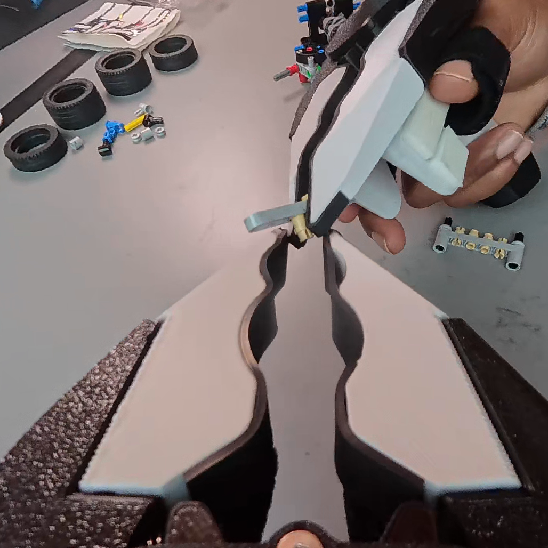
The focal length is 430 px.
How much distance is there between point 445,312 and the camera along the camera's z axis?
0.721 feet

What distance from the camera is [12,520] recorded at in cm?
6.2

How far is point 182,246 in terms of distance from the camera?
0.282 meters

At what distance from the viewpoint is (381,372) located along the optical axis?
0.081 meters

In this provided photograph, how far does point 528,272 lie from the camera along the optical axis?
8.78 inches

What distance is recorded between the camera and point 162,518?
62 mm

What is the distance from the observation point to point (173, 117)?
1.219ft

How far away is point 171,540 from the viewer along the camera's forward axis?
0.195 ft

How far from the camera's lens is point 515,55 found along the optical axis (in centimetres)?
19.7
